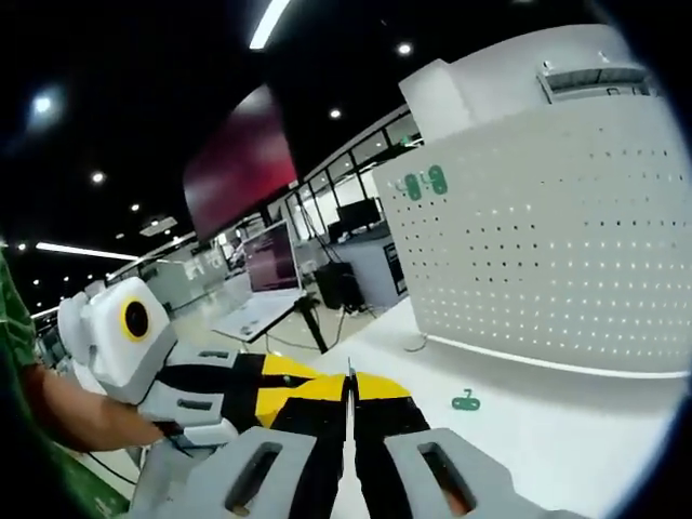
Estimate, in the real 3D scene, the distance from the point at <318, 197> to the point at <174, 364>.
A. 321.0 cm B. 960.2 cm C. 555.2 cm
C
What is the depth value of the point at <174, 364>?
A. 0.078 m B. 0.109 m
B
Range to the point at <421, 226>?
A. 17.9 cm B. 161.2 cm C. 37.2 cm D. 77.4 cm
C
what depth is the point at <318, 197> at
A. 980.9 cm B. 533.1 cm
B
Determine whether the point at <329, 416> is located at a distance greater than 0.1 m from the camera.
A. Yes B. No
B
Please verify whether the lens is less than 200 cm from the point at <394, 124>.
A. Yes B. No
B
